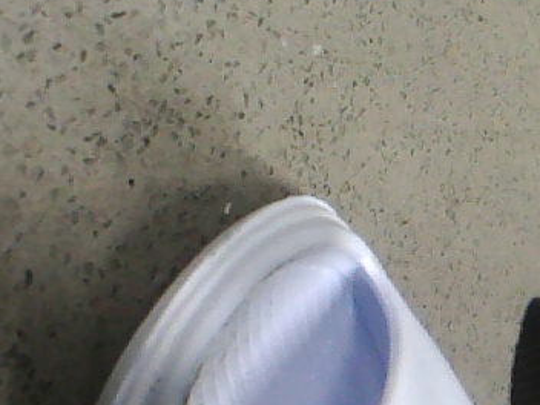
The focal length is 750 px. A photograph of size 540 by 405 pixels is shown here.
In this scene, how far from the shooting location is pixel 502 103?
296 millimetres

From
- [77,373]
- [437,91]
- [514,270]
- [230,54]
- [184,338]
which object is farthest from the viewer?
[514,270]

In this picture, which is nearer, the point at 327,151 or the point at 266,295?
the point at 266,295

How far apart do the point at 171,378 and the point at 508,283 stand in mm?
224

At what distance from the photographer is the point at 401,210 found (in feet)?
0.799

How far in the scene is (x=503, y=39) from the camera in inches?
11.46

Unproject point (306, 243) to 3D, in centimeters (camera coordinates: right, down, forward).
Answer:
(0.7, 0.8, 15.3)

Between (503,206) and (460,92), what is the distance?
0.061 meters

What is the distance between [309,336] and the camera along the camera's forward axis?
0.582ft

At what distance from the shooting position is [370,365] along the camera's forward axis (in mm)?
170

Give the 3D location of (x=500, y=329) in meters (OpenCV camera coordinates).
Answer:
(0.093, 0.050, 0.316)

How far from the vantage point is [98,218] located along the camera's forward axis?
14.9 cm

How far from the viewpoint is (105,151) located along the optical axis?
0.486 ft

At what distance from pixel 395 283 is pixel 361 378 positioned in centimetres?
7.8

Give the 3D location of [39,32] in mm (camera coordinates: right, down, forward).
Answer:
(-42, -30, 133)

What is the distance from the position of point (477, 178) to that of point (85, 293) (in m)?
0.179

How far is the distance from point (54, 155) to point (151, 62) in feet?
0.097

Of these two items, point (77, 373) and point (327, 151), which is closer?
point (77, 373)

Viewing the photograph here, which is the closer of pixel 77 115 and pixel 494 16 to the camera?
pixel 77 115

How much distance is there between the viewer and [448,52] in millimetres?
257

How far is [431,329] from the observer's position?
268 mm

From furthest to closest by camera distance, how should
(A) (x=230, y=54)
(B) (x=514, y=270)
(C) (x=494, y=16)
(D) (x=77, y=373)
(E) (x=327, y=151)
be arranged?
(B) (x=514, y=270) → (C) (x=494, y=16) → (E) (x=327, y=151) → (A) (x=230, y=54) → (D) (x=77, y=373)

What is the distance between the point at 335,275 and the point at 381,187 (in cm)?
5.8
